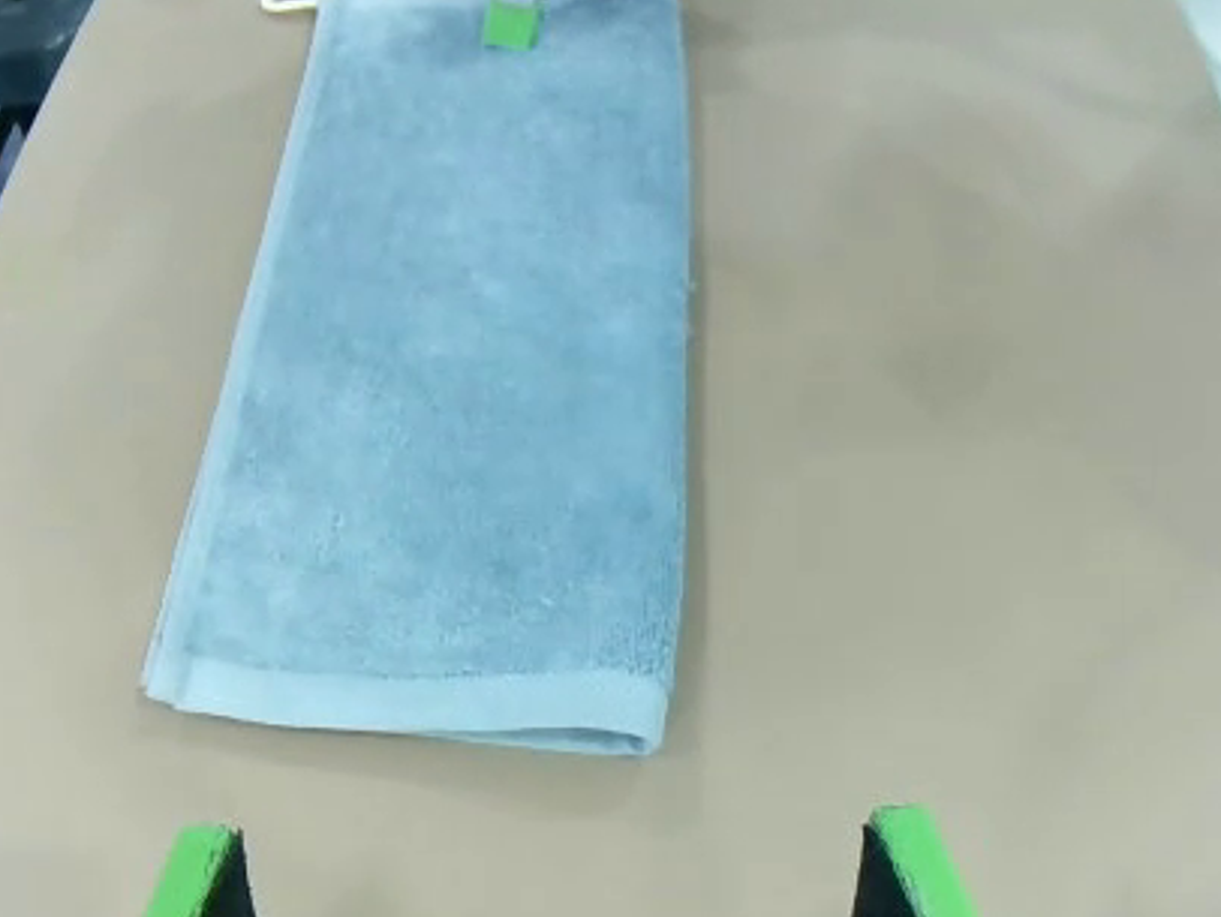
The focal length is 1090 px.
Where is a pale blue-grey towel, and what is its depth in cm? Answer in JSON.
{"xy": [467, 374], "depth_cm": 38.7}
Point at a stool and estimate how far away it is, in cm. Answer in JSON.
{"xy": [46, 19], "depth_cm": 111.2}
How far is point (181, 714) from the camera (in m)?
0.338
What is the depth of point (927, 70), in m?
0.468
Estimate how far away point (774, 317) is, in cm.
40.6
